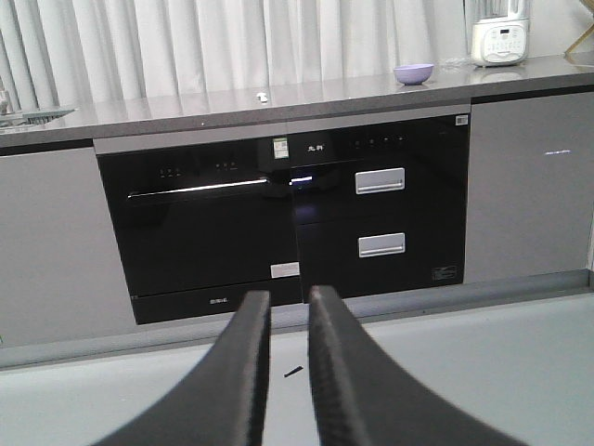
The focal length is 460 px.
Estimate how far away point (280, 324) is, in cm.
169.2
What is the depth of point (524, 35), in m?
1.73
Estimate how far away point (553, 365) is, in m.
1.40
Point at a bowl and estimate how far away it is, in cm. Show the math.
Position in the image: (413, 73)
Edge pixels: (396, 76), (432, 73)
Apparent size = sqrt((432 - 396)^2 + (76 - 73)^2) = 36 px
Actual size ≈ 11.4 cm
Distance = focal length * actual size / apparent size = 460 * 11.4 / 36 = 145.7 cm
